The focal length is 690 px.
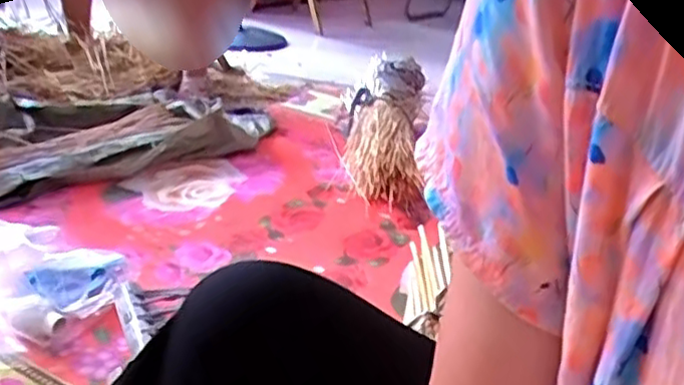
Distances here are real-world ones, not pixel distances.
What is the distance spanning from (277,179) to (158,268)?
49.7 cm

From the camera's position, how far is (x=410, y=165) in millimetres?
1587

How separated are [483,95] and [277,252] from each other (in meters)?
1.119

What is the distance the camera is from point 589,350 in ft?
0.805

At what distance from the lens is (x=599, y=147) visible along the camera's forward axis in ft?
0.718

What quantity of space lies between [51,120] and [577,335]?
5.163ft

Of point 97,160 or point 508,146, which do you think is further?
point 97,160

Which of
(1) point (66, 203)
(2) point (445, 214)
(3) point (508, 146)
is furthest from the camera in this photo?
(1) point (66, 203)

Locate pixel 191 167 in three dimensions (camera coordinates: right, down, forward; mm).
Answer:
(-339, -55, 1555)

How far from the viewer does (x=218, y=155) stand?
64.94 inches

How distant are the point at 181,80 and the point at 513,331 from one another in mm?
1916

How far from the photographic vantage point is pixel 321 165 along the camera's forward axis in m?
1.781

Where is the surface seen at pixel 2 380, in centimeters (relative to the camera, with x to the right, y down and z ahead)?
(-45.4, 25.2, 92.6)

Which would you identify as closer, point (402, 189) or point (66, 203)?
point (66, 203)

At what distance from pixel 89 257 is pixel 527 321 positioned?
0.947 metres

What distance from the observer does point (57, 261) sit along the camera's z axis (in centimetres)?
102.8

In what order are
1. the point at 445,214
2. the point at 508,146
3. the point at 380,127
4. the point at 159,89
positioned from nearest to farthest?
1. the point at 508,146
2. the point at 445,214
3. the point at 380,127
4. the point at 159,89

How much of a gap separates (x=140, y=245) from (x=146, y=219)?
0.257 ft

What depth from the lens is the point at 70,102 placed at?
67.18 inches

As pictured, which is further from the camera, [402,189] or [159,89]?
[159,89]

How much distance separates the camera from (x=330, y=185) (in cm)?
160.8

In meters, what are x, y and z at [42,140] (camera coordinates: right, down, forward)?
(-0.667, -0.115, 1.543)

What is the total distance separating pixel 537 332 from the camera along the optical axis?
264 mm
